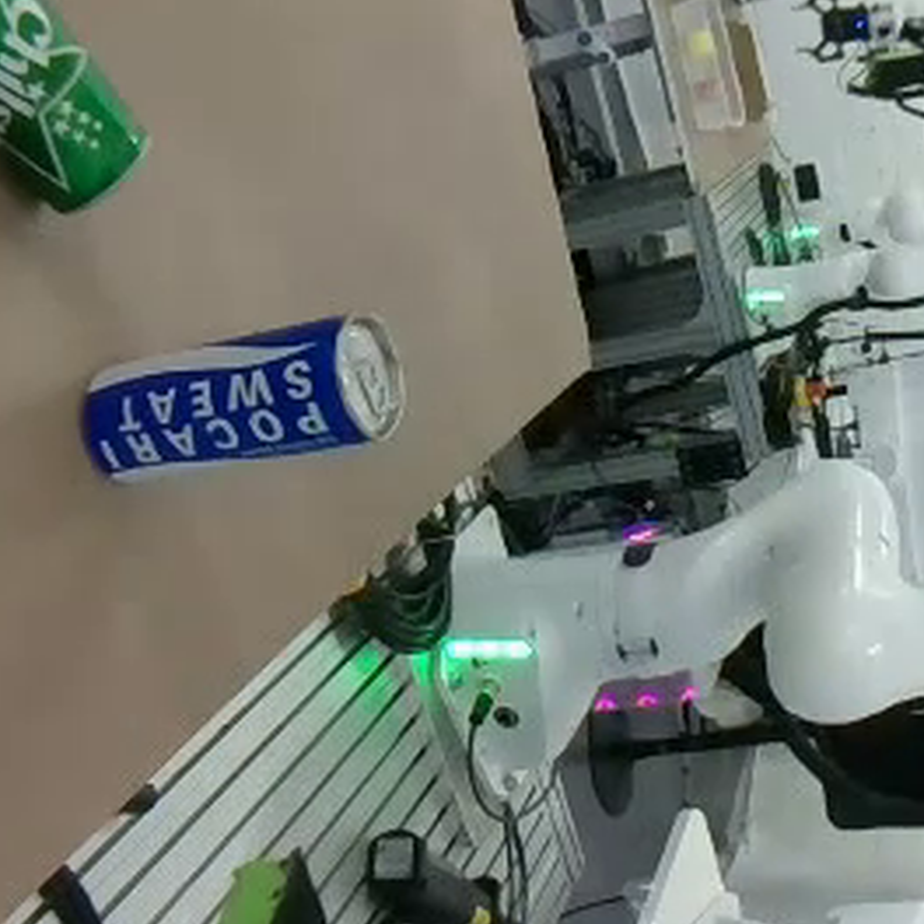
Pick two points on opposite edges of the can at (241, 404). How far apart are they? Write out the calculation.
Real span ~ 5.1 cm
Endpoints: (232, 342), (250, 455)
Span in the image = sqrt((250 - 232)**2 + (455 - 342)**2) = 114 px
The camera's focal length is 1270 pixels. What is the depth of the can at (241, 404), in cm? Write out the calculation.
Depth = focal length * real span / span in the image = 1270 * 5.1 / 114 = 56.8 cm
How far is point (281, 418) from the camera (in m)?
0.535
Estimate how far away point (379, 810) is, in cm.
96.8
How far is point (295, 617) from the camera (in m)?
0.765
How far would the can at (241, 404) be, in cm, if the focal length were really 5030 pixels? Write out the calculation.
Depth = focal length * real span / span in the image = 5030 * 5.1 / 114 = 225.0 cm
